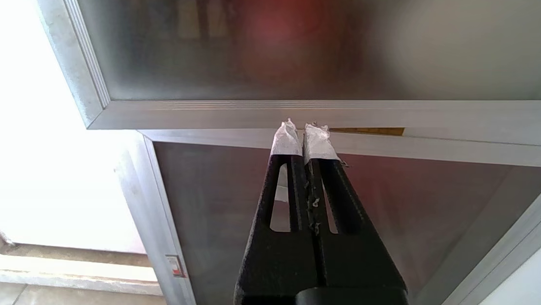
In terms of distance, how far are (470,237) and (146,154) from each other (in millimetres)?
519

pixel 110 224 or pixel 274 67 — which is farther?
pixel 110 224

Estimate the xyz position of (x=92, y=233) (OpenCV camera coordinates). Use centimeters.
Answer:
(-54.4, 24.6, 96.2)

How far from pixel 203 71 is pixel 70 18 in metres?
0.140

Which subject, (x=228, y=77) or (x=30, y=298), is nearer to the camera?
(x=228, y=77)

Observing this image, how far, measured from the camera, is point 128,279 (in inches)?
42.12

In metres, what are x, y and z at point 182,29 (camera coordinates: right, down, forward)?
(-0.092, -0.128, 0.325)

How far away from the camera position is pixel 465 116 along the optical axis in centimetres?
36.5

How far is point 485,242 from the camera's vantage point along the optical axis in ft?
1.684

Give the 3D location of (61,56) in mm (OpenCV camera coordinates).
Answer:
(-232, -106, 345)

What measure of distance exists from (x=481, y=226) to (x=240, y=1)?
482 mm

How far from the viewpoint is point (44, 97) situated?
644mm

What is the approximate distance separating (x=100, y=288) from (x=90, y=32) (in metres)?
1.065

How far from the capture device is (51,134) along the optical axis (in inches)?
27.93

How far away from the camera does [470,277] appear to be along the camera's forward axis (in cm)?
58.9

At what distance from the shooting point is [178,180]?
1.518ft

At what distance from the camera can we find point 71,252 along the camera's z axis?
102.9 centimetres

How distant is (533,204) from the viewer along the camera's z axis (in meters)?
0.445

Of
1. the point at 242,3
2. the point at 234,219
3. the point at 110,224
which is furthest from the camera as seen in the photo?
the point at 110,224

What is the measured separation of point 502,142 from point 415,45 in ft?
0.574

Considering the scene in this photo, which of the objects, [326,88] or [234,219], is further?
[234,219]

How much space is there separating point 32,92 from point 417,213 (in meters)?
0.759

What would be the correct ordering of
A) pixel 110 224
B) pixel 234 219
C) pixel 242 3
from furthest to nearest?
pixel 110 224 > pixel 234 219 > pixel 242 3
